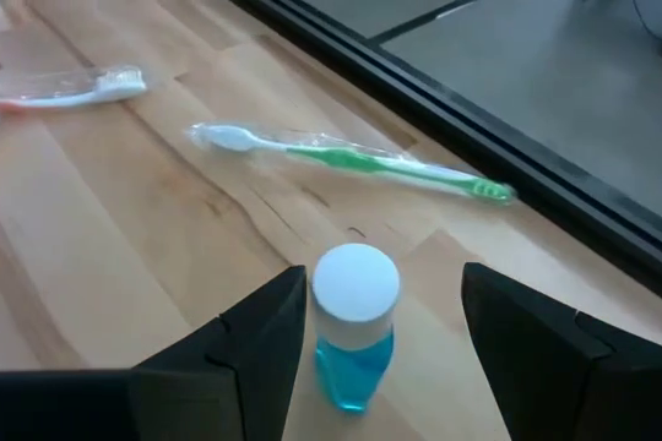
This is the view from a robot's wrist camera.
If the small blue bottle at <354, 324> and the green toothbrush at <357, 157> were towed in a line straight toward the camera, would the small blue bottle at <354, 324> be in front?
yes

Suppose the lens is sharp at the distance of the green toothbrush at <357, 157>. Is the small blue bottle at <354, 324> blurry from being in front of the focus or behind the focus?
in front of the focus

